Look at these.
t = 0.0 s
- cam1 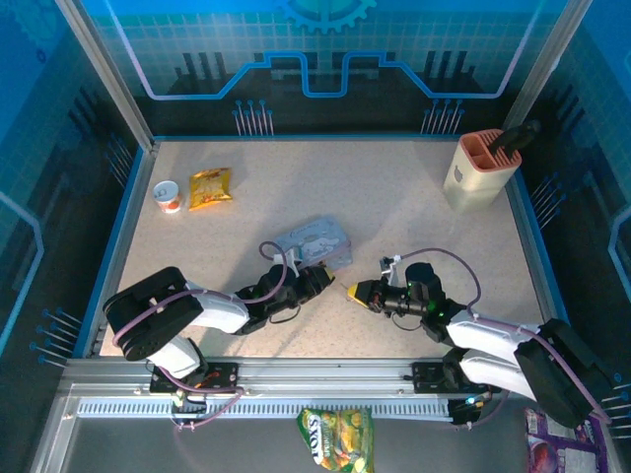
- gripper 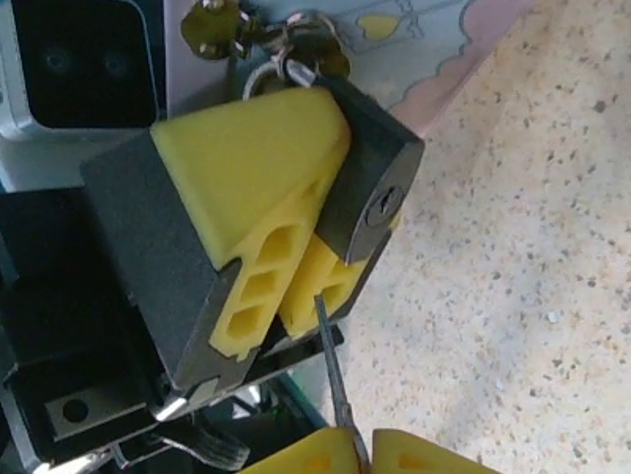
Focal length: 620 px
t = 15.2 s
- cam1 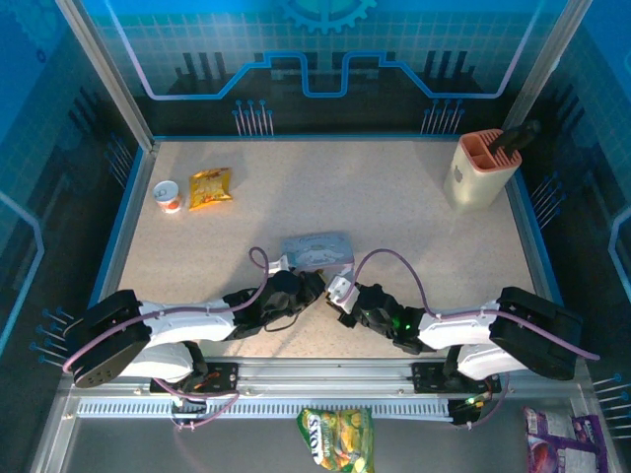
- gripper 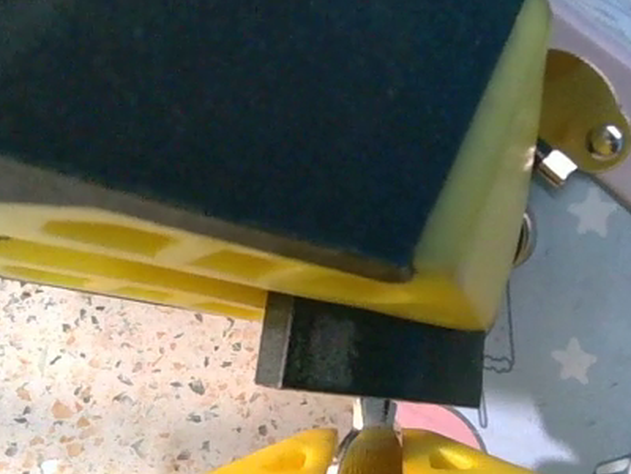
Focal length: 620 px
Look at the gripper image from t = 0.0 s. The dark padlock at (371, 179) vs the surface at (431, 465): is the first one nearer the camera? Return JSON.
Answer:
{"estimate": false}
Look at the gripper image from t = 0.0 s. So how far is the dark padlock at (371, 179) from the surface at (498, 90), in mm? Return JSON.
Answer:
{"estimate_mm": 94}
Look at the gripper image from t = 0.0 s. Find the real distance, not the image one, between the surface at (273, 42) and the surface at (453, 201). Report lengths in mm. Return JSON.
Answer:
{"estimate_mm": 120}
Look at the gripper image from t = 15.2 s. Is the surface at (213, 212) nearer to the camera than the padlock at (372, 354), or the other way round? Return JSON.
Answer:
{"estimate": "surface at (213, 212)"}
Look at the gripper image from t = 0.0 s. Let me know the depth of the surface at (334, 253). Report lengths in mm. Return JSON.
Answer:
{"estimate_mm": 139}
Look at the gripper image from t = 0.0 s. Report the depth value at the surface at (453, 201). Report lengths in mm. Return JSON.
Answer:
{"estimate_mm": 230}
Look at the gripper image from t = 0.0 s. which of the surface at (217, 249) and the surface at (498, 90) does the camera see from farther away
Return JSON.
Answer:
{"estimate": "surface at (498, 90)"}
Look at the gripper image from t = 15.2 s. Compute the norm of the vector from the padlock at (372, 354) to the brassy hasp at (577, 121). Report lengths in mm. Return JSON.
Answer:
{"estimate_mm": 47}
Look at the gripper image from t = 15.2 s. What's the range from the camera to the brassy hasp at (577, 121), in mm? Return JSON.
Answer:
{"estimate_mm": 88}
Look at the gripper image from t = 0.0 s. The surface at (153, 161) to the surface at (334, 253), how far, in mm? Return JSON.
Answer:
{"estimate_mm": 43}
